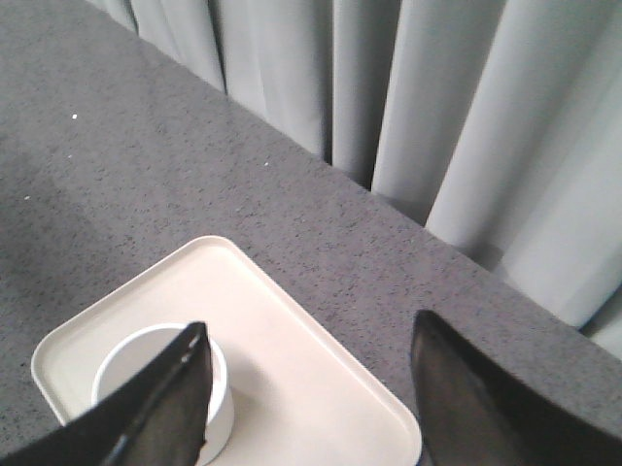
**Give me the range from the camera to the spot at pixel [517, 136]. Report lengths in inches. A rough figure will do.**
16 inches.

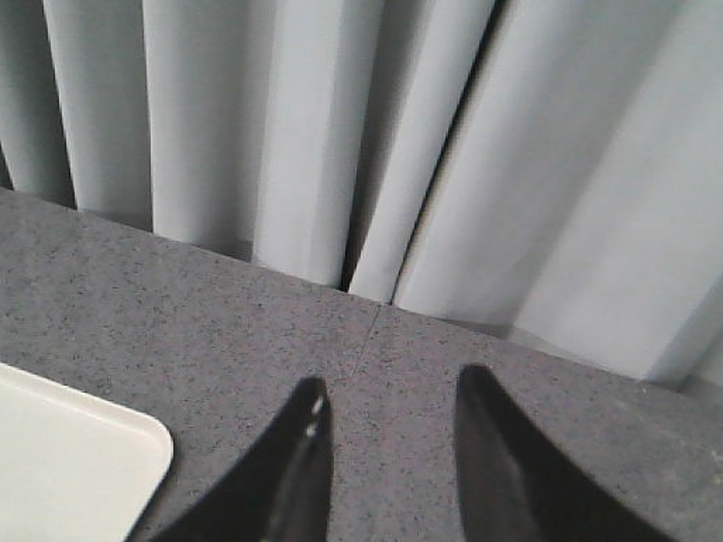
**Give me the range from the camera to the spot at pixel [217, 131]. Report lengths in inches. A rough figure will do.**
24 inches.

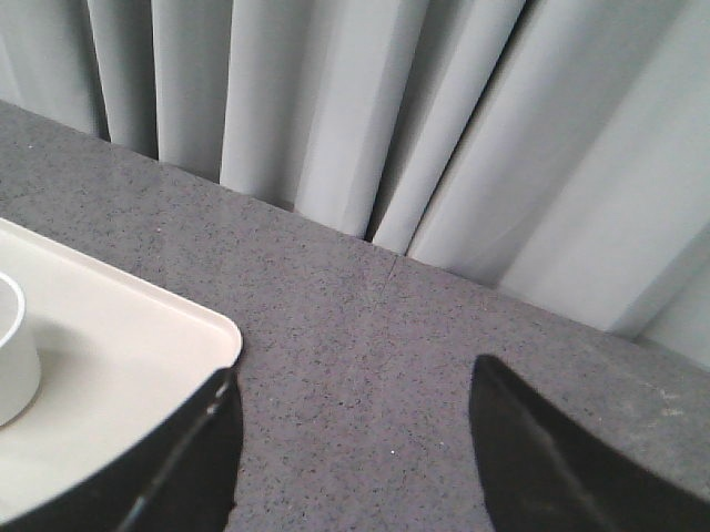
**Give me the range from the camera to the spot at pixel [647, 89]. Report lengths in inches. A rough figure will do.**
19 inches.

